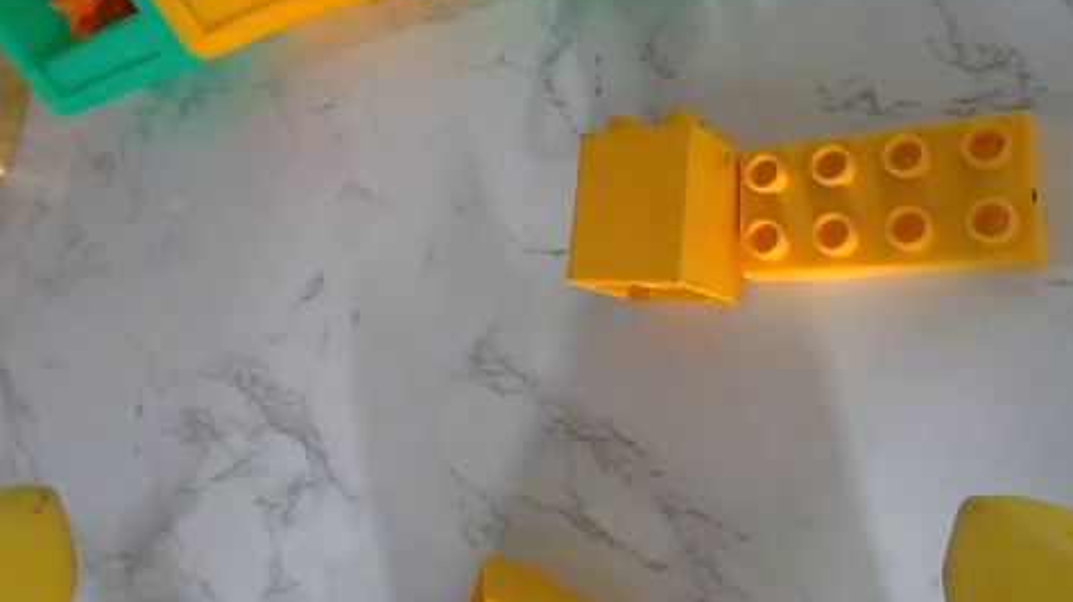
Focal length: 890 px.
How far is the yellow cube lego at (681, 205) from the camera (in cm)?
21.8
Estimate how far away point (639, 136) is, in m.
0.215
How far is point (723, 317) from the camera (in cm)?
22.4
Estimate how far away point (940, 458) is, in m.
0.186
